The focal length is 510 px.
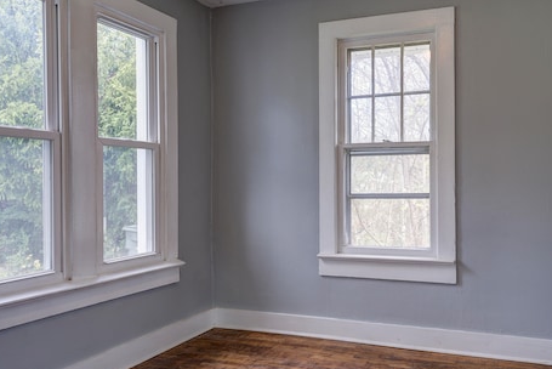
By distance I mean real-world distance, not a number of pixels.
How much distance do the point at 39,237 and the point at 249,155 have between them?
70.7 inches

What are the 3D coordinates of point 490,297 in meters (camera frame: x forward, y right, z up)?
(3.37, 1.45, -0.77)

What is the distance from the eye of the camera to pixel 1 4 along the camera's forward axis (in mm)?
2602

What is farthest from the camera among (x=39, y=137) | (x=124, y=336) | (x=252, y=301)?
(x=252, y=301)

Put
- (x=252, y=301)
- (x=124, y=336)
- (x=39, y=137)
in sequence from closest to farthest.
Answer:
1. (x=39, y=137)
2. (x=124, y=336)
3. (x=252, y=301)

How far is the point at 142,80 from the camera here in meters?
3.53

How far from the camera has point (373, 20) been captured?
3.69m

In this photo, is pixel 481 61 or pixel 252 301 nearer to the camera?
pixel 481 61

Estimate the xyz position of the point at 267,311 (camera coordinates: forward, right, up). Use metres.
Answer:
(4.06, -0.07, -1.01)

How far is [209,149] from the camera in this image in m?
4.22

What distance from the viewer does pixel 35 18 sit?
278 cm

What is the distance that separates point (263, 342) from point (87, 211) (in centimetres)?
161

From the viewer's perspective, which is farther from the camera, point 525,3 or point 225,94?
point 225,94

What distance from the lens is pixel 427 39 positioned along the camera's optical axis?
11.8 ft

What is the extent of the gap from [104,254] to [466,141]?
2.47 m

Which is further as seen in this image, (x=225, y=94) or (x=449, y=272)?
(x=225, y=94)

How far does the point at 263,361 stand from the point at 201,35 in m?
2.54

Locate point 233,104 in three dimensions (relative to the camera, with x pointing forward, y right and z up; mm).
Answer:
(4199, -343, 644)

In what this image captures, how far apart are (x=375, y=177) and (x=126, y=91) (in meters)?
1.82

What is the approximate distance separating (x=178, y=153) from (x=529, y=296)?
263 centimetres

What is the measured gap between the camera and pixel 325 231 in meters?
3.83

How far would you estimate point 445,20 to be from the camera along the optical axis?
3.48m

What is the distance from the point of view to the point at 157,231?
11.8 feet
